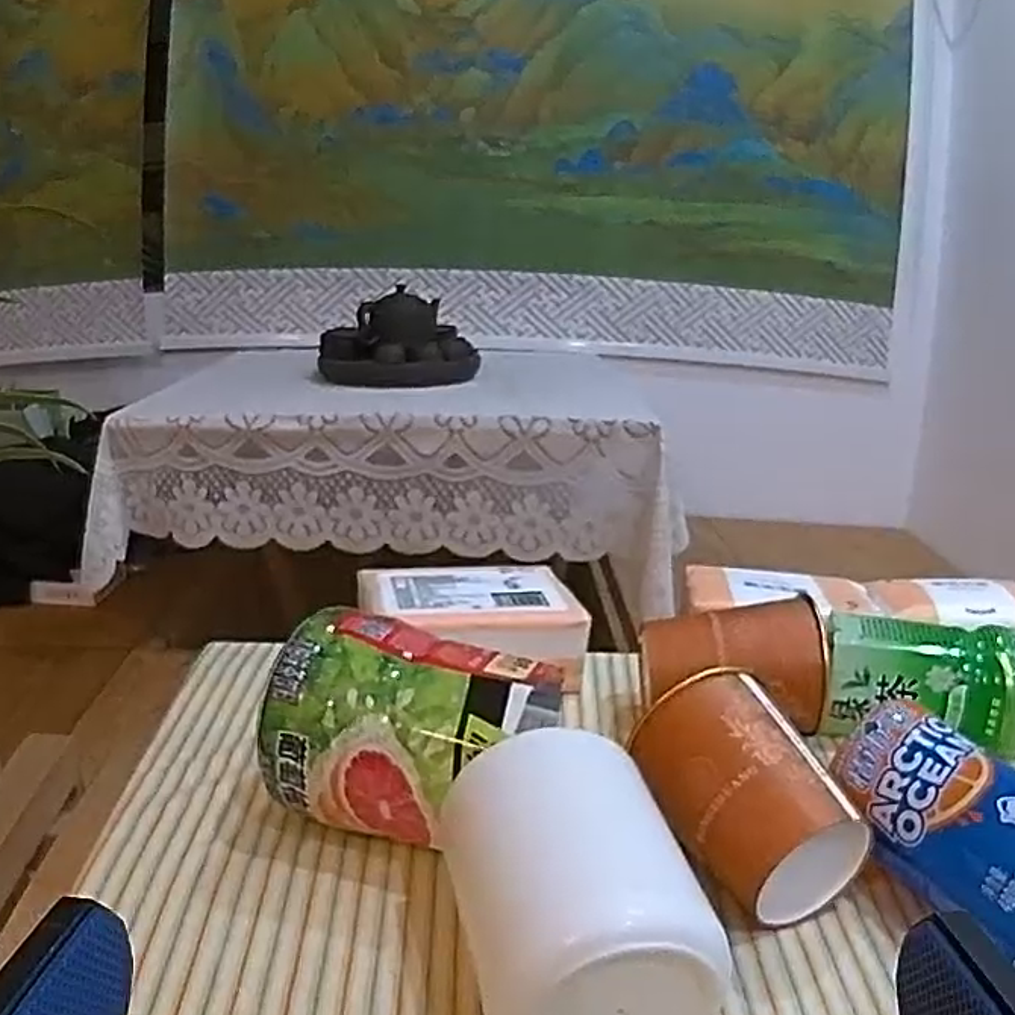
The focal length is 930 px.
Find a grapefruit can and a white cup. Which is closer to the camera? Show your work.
Grapefruit can: at (371, 717), depth ≈ 32.8 cm
White cup: at (599, 949), depth ≈ 22.9 cm
Compare the depths: 22.9 < 32.8
Answer: white cup
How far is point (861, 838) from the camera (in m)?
0.320
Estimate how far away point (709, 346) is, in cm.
178.1
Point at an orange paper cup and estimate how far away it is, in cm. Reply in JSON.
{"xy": [758, 812], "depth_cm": 31.7}
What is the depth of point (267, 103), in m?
1.546
